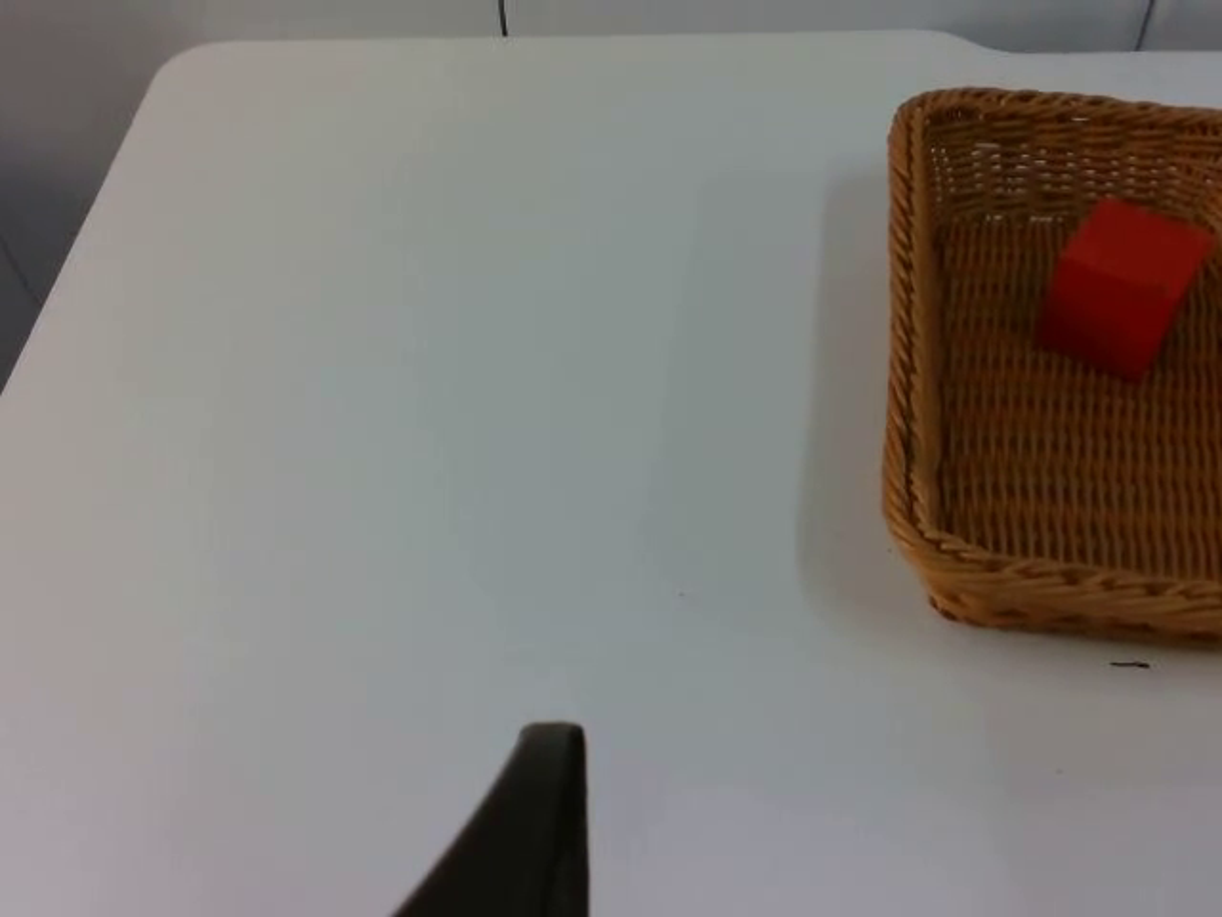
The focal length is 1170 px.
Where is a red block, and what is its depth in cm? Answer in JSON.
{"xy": [1127, 268], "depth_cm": 47.6}
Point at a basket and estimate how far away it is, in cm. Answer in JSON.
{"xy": [1054, 488], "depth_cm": 47.3}
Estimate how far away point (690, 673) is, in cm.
44.0
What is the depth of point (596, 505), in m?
0.492
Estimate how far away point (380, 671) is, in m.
0.443
